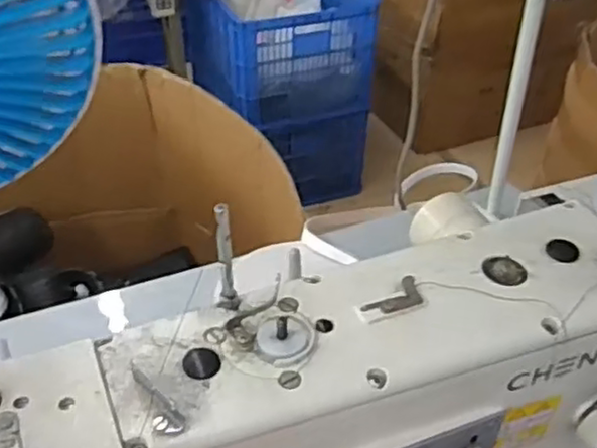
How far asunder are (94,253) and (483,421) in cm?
114.1

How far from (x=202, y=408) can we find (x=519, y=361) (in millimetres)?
184

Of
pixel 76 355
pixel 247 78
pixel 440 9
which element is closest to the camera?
pixel 76 355

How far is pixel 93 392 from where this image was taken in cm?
34.7

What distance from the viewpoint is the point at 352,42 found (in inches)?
73.82

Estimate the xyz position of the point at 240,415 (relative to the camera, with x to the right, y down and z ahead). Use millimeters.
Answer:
(-30, 98, 341)

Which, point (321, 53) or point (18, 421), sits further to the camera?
point (321, 53)

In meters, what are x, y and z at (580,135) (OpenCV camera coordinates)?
(0.553, -0.171, 1.374)

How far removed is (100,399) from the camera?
34.4cm

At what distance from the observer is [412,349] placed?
0.376m

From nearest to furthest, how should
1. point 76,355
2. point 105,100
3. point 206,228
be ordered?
point 76,355, point 105,100, point 206,228

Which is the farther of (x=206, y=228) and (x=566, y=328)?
(x=206, y=228)

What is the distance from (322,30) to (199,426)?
1603mm

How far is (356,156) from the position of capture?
2.098 m

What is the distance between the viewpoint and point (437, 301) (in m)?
0.404

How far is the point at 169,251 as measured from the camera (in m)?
1.468

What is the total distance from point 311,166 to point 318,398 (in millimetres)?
1720

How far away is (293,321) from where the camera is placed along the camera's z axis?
1.256 feet

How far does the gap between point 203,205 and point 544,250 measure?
1027 mm

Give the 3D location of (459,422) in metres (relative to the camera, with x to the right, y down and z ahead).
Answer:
(0.097, 0.119, 0.404)

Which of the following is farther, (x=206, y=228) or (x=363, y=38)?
(x=363, y=38)

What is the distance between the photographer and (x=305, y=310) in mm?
397

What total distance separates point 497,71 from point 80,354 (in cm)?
221.4
